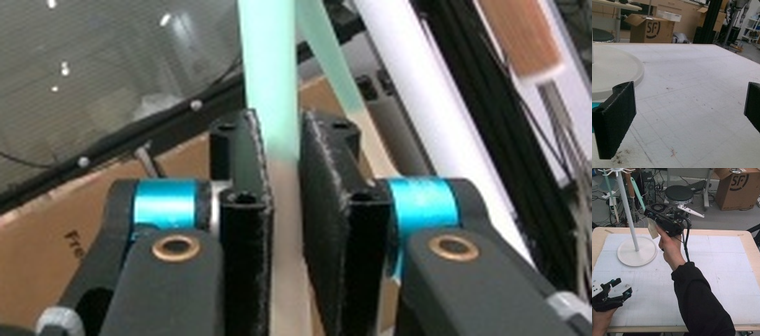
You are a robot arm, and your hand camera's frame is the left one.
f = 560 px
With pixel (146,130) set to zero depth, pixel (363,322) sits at -995 millimetres.
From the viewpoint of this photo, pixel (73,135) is 2447 millimetres away.
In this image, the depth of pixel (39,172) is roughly 1014 millimetres.
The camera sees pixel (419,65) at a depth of 226 millimetres.
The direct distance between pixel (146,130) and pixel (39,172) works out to 216 millimetres.
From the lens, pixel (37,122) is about 2379 millimetres away.
